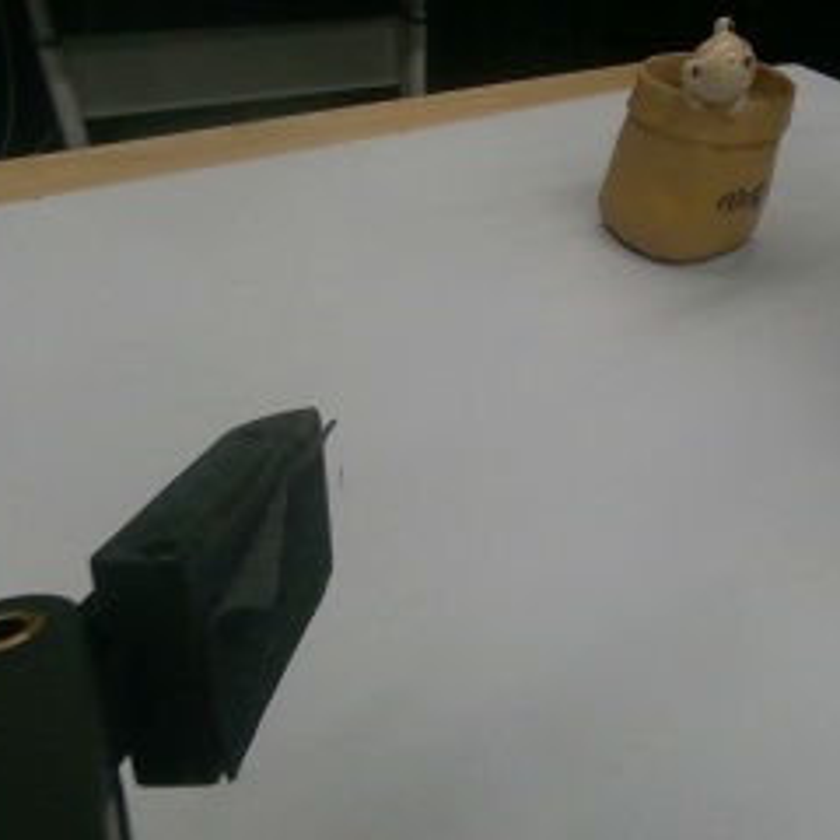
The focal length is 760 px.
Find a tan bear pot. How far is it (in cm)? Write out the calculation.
Position in the image: (687, 183)
Edges: (621, 135), (772, 181)
Span in pixels = sqrt((772 - 621)**2 + (181 - 135)**2) = 158 px
Physical span ~ 7.7 cm
Distance from the camera = focal length * physical span / span in pixels = 760 * 7.7 / 158 = 37.0 cm
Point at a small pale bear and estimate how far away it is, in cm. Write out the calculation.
Position in the image: (719, 71)
Edges: (684, 66), (754, 66)
Span in pixels = 754 - 684 = 70 px
Physical span ~ 2.9 cm
Distance from the camera = focal length * physical span / span in pixels = 760 * 2.9 / 70 = 31.5 cm
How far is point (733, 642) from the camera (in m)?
0.215
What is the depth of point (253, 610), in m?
0.075
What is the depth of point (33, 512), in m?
0.223
